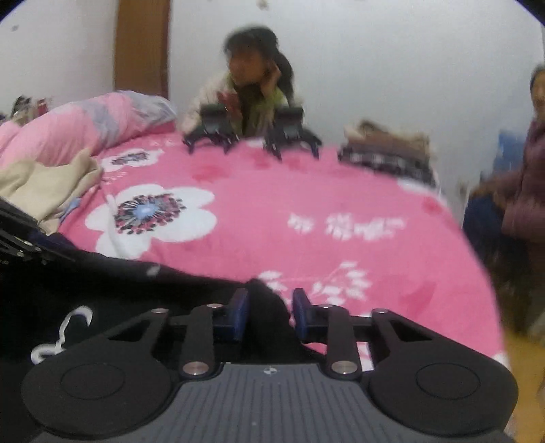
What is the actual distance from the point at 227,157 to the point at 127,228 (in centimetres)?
38.9

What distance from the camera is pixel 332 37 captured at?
111.1cm

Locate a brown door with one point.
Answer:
(141, 44)

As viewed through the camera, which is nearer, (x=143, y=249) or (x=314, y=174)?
(x=143, y=249)

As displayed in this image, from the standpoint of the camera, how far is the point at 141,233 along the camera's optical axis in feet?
1.042

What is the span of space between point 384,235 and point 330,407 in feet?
1.032

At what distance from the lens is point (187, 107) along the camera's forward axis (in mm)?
1714

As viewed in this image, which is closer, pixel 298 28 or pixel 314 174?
pixel 314 174

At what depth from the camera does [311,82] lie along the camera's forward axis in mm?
1299

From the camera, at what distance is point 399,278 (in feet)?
0.815

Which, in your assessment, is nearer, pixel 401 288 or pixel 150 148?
pixel 401 288

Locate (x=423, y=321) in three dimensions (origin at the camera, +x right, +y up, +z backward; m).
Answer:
(0.140, -0.081, -0.195)

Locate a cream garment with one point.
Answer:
(48, 184)

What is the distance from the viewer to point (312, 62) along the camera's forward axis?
4.055 feet

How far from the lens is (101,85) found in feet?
5.754

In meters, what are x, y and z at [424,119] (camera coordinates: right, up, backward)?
(0.839, 0.624, -1.124)

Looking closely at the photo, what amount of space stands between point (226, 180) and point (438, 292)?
1.369ft

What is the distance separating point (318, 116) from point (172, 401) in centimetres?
155.5

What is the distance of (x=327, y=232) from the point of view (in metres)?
0.328
